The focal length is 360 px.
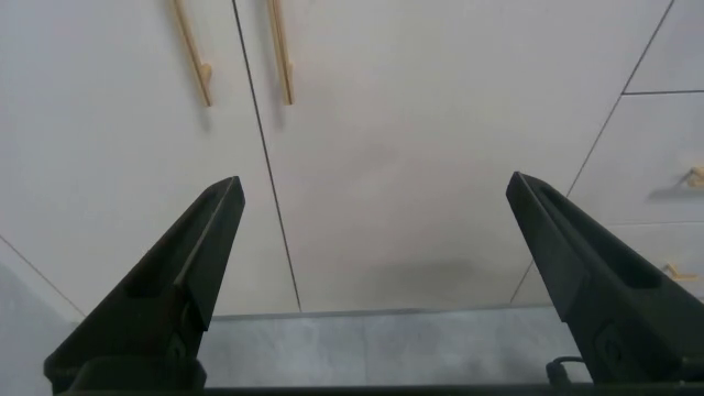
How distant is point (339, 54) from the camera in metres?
0.326

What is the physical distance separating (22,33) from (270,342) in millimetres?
645

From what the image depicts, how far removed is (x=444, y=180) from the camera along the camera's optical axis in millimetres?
449

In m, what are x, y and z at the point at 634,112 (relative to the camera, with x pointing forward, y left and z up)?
(0.395, -0.317, 0.099)

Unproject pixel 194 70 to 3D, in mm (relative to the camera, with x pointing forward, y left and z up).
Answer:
(320, 143, 117)

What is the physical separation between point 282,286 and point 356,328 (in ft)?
0.841

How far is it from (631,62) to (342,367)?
0.669m

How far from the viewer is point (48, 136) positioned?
363 mm

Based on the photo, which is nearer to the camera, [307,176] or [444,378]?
[307,176]

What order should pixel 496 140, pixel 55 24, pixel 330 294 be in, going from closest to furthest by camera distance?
pixel 55 24 → pixel 496 140 → pixel 330 294

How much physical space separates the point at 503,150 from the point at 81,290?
65.7 cm

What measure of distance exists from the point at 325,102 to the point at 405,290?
39.5cm

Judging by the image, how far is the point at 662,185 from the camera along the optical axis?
0.482m

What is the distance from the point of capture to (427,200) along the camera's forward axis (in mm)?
471

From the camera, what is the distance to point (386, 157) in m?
0.416

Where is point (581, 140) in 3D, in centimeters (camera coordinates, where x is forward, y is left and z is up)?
(41.7, -27.1, 7.2)

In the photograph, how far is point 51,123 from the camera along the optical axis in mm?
352

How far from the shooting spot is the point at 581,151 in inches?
16.91

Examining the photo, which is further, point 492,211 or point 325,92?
point 492,211

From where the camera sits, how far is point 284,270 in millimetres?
565

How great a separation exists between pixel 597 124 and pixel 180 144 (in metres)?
0.466

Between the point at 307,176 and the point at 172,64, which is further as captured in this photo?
the point at 307,176

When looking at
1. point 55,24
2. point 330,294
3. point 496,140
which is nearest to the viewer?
point 55,24
